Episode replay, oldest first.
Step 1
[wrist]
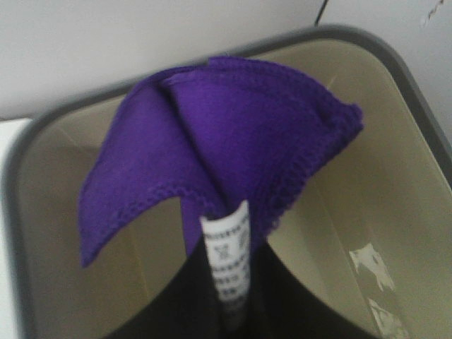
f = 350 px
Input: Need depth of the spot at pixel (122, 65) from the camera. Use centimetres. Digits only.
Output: 42.4
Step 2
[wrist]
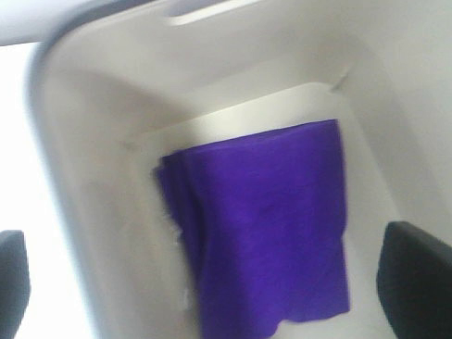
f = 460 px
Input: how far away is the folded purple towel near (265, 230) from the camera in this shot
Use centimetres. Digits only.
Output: 39.3
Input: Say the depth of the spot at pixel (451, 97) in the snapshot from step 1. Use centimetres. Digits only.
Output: 43.3
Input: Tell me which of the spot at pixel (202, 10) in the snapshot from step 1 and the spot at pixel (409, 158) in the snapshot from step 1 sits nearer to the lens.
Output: spot at pixel (409, 158) in the snapshot from step 1
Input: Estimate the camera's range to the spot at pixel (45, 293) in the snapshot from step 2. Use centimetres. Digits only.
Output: 39.8
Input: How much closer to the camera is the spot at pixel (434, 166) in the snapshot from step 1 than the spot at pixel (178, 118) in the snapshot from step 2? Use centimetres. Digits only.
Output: 15.2
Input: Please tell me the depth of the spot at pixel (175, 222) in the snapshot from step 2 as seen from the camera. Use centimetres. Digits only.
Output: 40.5
